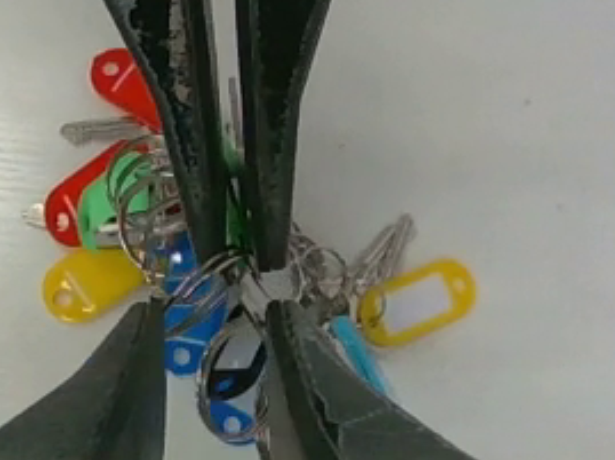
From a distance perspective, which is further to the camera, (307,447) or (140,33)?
(140,33)

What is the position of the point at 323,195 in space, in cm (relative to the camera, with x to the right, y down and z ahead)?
(0.5, -1.3, 32.9)

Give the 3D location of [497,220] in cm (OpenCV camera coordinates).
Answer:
(7.1, -0.4, 34.6)

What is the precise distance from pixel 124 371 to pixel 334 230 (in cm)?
22.4

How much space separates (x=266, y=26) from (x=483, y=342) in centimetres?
23.4

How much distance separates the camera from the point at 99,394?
9.9cm

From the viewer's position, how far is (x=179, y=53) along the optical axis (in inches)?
4.93

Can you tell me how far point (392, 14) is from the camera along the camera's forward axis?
351 millimetres

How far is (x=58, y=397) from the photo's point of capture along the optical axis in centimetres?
9.9

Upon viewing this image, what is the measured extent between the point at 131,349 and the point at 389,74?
24.8 centimetres

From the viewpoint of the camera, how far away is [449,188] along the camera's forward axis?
34.3 centimetres

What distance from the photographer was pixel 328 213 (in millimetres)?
328

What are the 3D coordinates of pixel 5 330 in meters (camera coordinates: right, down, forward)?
(-0.100, 0.033, 0.290)

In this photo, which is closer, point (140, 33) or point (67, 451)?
point (67, 451)

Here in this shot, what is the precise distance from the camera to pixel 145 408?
103 mm

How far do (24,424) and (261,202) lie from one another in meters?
0.06

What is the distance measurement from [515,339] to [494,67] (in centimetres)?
10.6

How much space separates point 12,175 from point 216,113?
0.19 metres

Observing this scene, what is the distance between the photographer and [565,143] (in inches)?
14.17

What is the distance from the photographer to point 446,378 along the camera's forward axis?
0.33m
